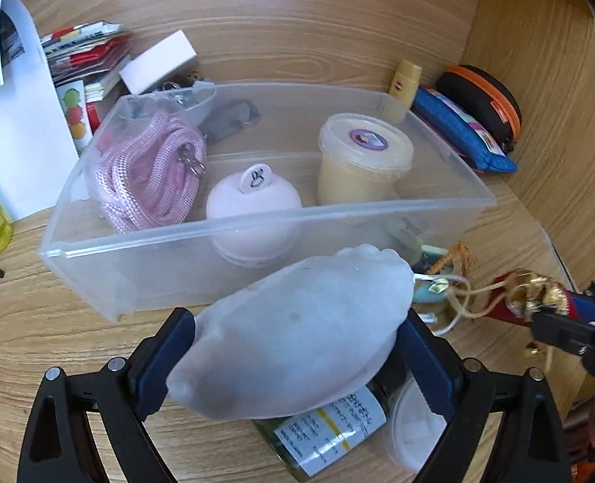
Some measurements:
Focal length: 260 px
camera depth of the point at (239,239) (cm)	10.0
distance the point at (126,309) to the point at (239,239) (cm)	9.6
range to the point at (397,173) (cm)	15.5
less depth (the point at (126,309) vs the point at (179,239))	point at (179,239)
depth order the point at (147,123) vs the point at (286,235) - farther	point at (147,123)
